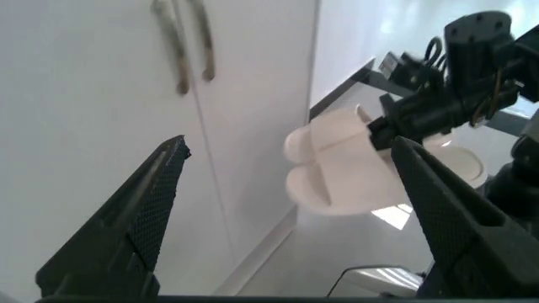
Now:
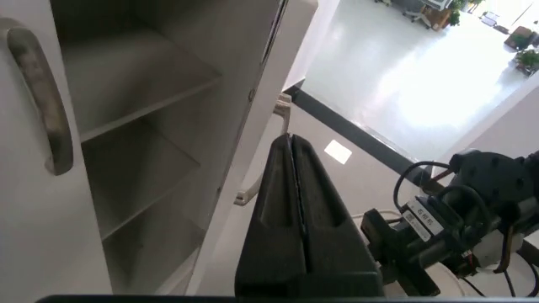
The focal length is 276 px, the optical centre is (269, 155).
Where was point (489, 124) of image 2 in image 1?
out of view
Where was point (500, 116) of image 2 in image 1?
out of view
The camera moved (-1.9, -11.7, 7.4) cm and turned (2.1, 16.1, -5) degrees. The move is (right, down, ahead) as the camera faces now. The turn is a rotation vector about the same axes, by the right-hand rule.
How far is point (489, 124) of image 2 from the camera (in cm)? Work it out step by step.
Same point in image 1: out of view, so can't triangulate
Depth by eye ≈ 109.1 cm
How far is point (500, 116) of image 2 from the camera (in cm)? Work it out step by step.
Same point in image 1: out of view, so can't triangulate
Depth by eye ≈ 104.8 cm
